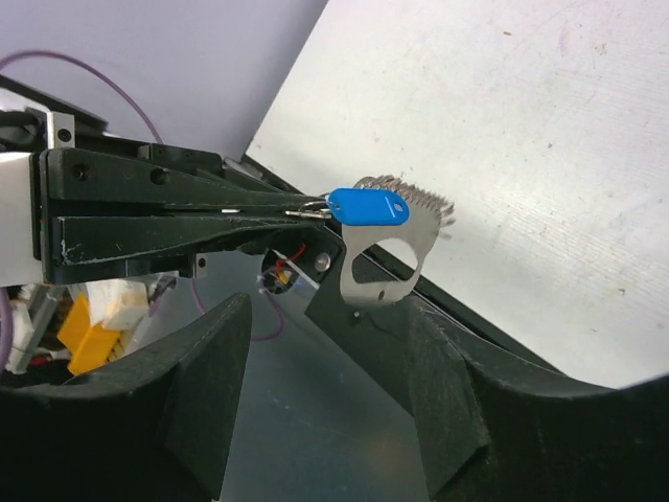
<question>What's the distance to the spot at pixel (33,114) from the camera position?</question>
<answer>0.285 m.</answer>
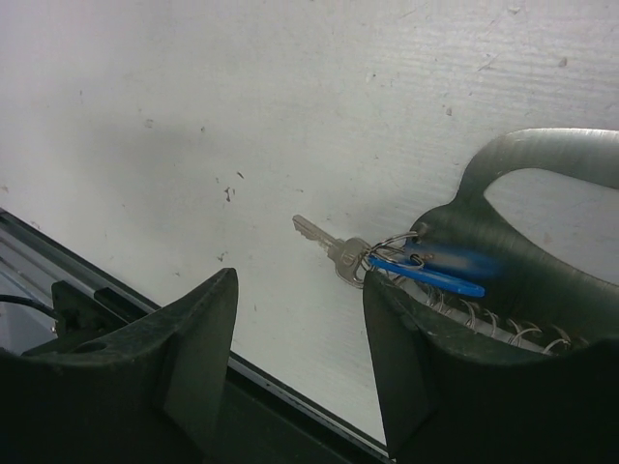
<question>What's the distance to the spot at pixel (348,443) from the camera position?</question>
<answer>0.223 m.</answer>
